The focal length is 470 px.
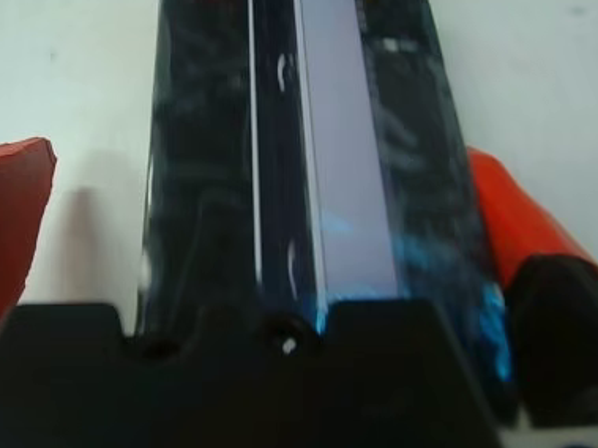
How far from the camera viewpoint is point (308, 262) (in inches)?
3.54

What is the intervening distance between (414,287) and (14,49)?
14.8cm

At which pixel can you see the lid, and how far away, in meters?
[300,103], 0.106 meters

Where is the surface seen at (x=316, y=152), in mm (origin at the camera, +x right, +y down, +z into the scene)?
(4, -15, 101)

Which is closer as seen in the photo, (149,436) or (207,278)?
(149,436)

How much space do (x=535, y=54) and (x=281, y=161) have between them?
0.370 feet

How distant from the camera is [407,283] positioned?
89mm

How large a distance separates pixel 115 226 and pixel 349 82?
0.249 ft

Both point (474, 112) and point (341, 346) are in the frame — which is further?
point (474, 112)

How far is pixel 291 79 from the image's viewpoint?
10.8 centimetres

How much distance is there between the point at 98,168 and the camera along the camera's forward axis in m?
0.14

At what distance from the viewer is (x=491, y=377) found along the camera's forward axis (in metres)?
0.09

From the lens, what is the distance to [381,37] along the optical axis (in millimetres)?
116

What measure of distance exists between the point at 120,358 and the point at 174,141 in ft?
0.18

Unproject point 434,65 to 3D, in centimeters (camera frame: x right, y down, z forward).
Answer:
(3.1, -3.7, 11.5)

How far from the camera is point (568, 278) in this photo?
3.20 inches

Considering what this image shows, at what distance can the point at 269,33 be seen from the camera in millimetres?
112

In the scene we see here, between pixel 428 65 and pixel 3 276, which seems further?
pixel 428 65
